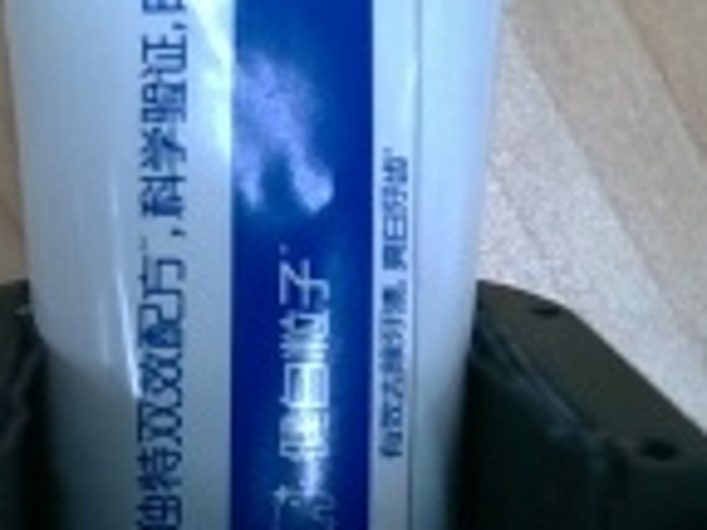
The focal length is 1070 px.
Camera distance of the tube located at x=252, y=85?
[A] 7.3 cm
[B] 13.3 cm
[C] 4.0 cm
A

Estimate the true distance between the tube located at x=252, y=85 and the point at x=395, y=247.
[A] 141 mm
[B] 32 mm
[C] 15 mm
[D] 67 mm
C

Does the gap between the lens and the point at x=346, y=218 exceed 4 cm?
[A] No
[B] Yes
B

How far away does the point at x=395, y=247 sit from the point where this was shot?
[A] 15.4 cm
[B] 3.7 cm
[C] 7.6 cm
C

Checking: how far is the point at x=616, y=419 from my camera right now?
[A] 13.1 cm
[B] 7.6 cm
B

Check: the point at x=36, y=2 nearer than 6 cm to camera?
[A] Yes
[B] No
B

